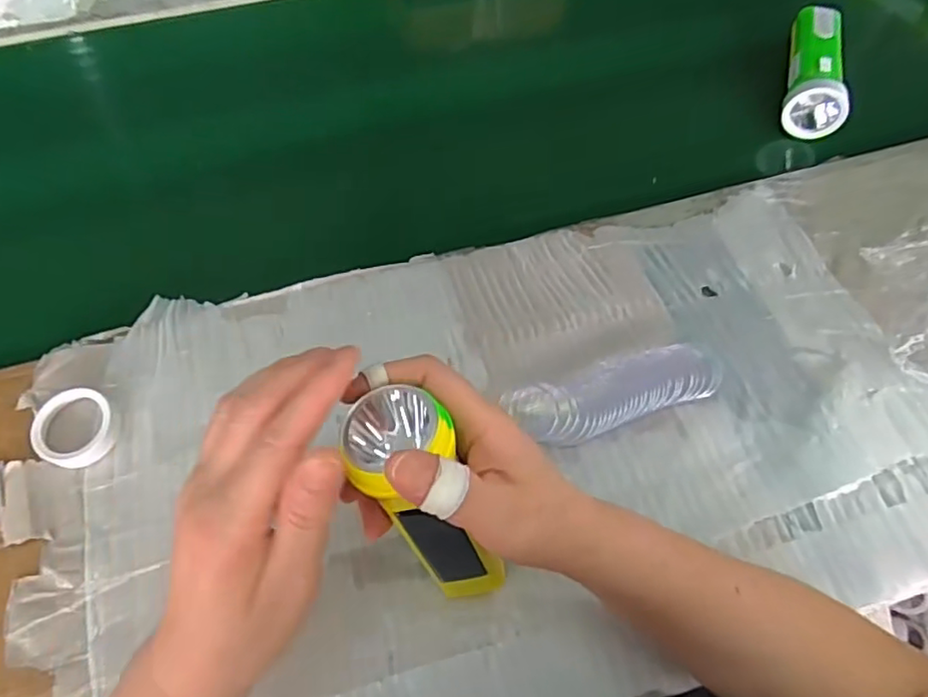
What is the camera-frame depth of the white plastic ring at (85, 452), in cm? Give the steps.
Edge pixels: (29, 434), (115, 434)
Physical span parallel to the image plane ≈ 6.0 cm
Span in the image = 115 − 29 = 86 px
Focal length ≈ 610 px
Distance = focal length × physical span ÷ span in the image = 610 × 6.0 ÷ 86 = 42.6 cm
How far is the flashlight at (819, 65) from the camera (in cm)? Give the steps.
Edge pixels: (829, 6), (811, 141)
Physical span parallel to the image plane ≈ 12.3 cm
Span in the image = √((829 − 811)² + (141 − 6)²) = 136 px
Distance = focal length × physical span ÷ span in the image = 610 × 12.3 ÷ 136 = 55.2 cm
